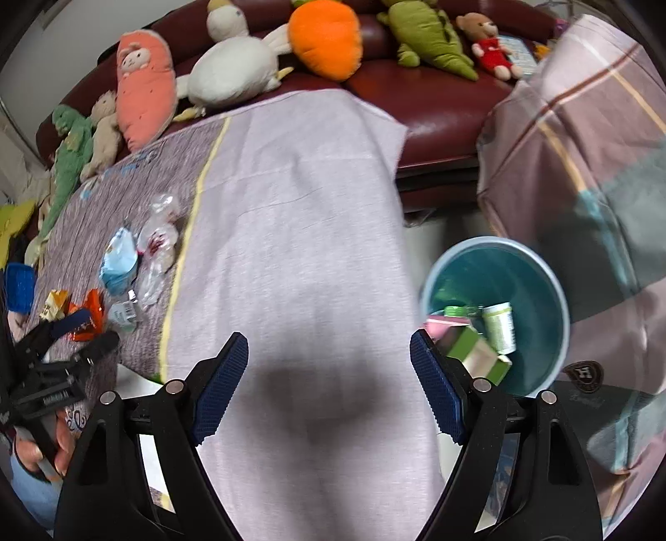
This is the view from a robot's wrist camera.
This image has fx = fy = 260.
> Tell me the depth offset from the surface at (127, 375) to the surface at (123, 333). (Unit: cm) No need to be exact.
5 cm.
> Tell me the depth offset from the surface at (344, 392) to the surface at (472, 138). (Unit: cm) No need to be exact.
28 cm.
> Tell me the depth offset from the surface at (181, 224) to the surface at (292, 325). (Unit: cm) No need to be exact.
-9 cm.
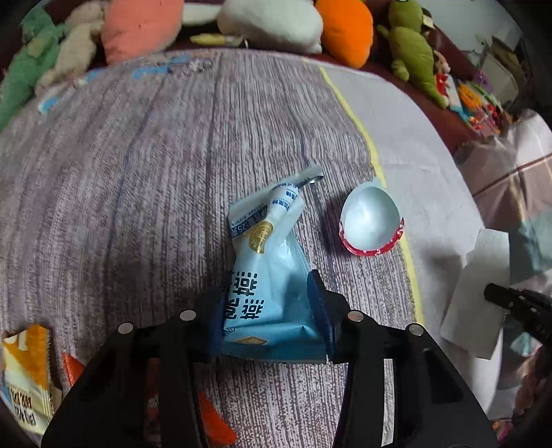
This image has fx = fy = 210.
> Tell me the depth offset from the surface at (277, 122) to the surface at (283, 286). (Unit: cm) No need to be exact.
-10 cm.
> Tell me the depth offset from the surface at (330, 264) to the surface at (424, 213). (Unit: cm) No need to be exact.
4 cm.
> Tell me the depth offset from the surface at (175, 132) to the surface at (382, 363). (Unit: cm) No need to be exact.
-12 cm.
